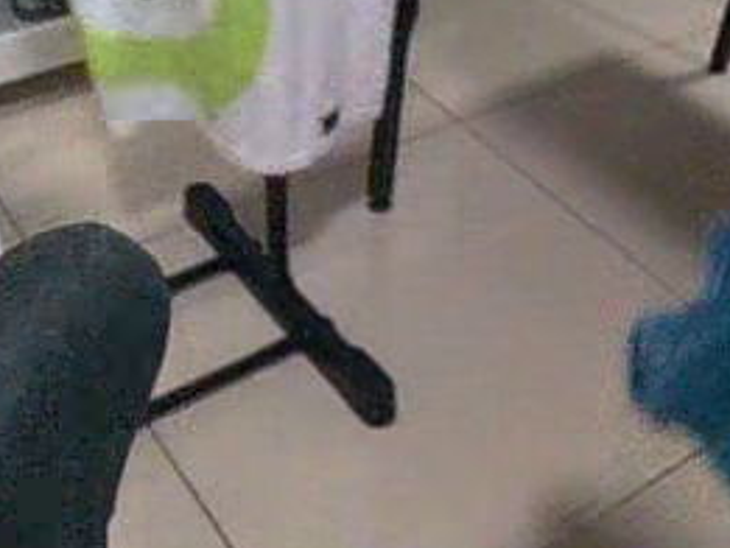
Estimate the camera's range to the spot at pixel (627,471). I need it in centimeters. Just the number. 100.1
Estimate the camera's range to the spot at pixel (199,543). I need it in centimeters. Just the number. 94.7
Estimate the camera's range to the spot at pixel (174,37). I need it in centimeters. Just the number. 92.7
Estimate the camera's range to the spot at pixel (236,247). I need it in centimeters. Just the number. 115.8
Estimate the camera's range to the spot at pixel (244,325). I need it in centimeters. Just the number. 111.0
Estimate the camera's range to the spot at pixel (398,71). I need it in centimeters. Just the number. 111.6
